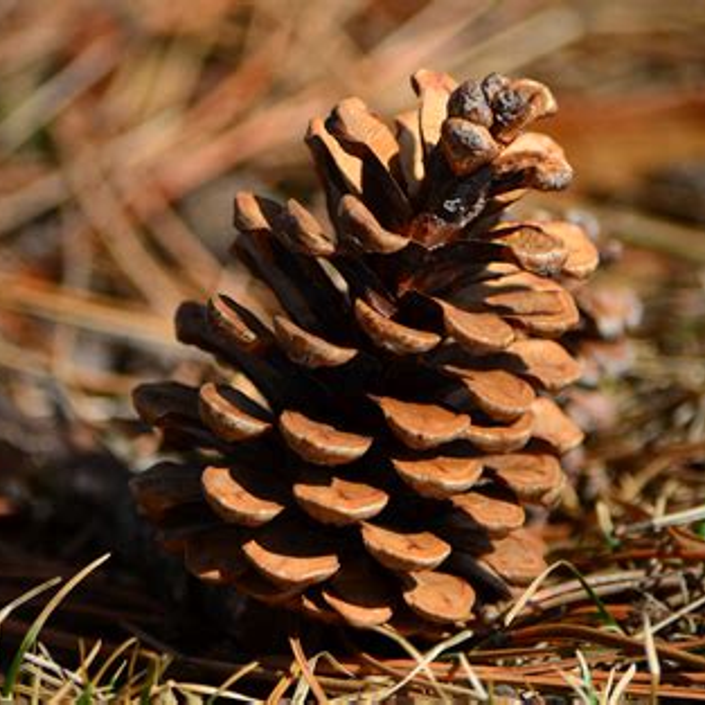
- the pine cone at [386, 370] est. width: 5.9 centimetres
